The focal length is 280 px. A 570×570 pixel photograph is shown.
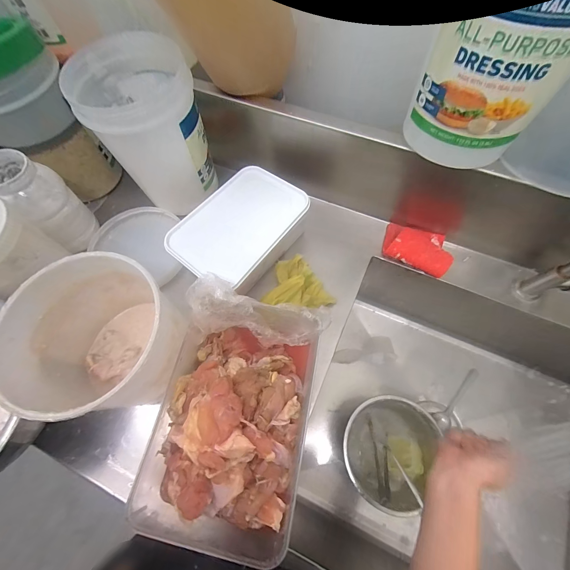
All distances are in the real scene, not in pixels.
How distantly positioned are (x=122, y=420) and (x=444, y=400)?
60.5 centimetres

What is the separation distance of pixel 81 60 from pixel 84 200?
223mm

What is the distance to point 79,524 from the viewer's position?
3.344 ft

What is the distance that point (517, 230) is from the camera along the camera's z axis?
50.8cm

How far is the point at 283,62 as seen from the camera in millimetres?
420

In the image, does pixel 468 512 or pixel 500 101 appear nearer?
pixel 500 101

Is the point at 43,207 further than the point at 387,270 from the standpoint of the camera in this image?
No

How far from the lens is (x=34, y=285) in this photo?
12.16 inches

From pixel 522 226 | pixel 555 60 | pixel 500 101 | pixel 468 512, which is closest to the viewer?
pixel 555 60

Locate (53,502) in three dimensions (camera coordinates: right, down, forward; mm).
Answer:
(-858, 806, 1022)

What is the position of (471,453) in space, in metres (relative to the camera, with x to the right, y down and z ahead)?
(0.235, 0.213, 0.348)

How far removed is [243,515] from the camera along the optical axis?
29.7cm

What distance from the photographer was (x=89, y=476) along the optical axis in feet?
1.24

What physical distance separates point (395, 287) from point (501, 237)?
0.698ft

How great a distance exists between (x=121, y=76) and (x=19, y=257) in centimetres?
31.1

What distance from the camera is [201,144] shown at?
1.480ft

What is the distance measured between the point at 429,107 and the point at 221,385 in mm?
412

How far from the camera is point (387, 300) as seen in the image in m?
0.61

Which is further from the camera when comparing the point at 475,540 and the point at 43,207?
the point at 43,207

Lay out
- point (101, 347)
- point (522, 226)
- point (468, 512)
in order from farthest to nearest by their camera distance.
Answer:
point (522, 226)
point (101, 347)
point (468, 512)

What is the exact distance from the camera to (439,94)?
0.31 m

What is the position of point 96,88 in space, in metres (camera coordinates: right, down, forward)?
(-0.279, -0.290, 0.408)

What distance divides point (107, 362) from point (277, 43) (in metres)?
0.51
